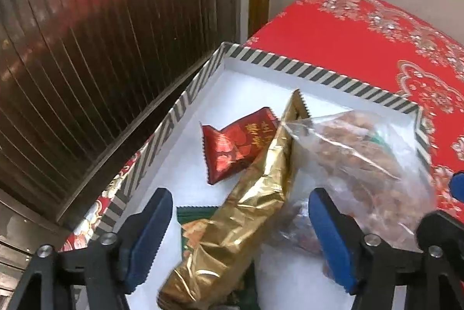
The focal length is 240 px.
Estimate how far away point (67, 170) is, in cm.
34.7
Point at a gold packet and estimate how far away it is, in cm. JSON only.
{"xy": [204, 278], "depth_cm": 10.5}
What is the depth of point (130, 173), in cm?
14.7
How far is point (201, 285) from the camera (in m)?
0.103
